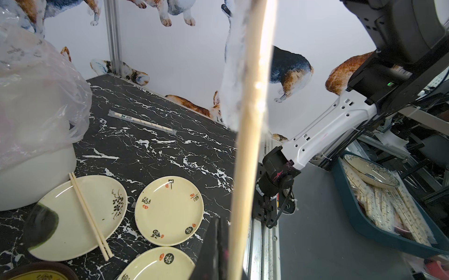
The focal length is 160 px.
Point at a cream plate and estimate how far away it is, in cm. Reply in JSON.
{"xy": [169, 205], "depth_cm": 37.0}
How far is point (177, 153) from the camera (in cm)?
49.3
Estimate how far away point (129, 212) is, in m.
0.337
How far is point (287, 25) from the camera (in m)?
0.506
